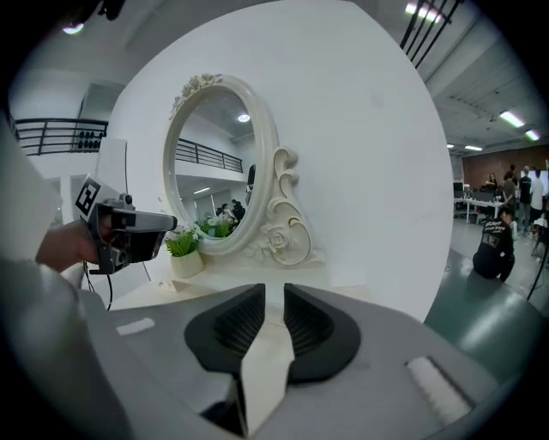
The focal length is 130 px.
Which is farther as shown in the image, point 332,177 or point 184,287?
point 184,287

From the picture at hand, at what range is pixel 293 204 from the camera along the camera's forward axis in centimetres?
32.1

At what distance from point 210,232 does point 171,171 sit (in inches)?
13.42

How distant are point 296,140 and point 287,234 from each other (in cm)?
24.1

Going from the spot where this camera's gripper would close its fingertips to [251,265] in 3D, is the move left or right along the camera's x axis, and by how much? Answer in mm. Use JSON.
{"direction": "left", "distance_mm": 67}

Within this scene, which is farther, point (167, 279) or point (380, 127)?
point (167, 279)

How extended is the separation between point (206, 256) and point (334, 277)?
1.476 ft

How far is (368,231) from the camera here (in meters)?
0.291

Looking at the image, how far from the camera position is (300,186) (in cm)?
31.2

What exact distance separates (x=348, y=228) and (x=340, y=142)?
0.215 m

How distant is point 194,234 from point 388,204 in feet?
1.991

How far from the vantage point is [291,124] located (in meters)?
0.288

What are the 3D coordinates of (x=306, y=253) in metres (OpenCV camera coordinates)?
(0.085, 0.089, 0.333)

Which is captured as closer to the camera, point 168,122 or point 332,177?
point 332,177

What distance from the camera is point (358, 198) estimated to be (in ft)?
0.934

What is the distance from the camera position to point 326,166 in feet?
0.950

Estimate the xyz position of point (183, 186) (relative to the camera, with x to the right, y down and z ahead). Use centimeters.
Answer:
(-40.0, -14.6, 49.1)

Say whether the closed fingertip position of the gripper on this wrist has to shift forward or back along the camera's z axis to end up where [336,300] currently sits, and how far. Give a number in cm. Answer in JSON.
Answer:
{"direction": "back", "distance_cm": 3.1}

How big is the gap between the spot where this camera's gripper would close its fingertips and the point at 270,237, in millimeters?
240

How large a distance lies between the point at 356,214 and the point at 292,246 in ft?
0.599

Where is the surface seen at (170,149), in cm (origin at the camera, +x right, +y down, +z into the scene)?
(-46.8, -31.3, 44.9)

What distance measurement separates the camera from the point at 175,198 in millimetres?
495

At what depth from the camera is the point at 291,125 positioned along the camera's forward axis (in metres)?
0.289

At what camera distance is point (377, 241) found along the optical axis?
0.289 m

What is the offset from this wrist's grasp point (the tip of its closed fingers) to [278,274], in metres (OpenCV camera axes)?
(0.018, 0.105, 0.249)
